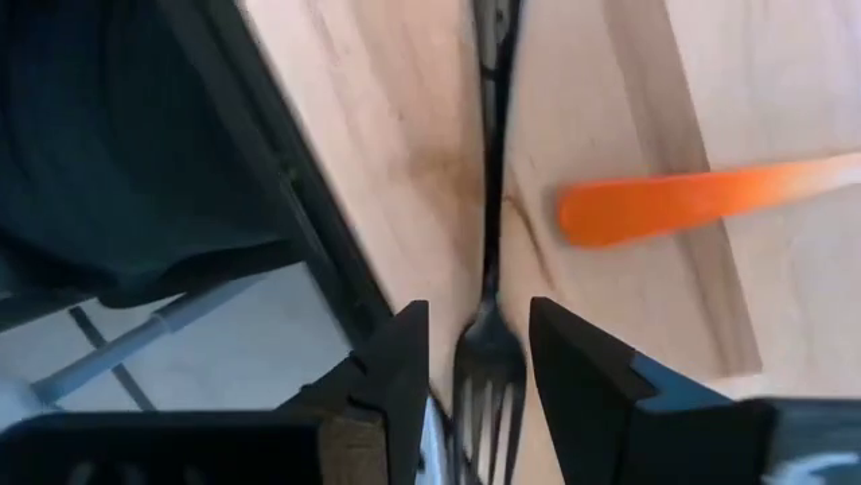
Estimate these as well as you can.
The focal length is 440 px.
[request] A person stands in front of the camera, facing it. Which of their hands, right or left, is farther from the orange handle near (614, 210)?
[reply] right
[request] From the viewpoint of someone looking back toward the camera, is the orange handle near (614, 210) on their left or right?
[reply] left
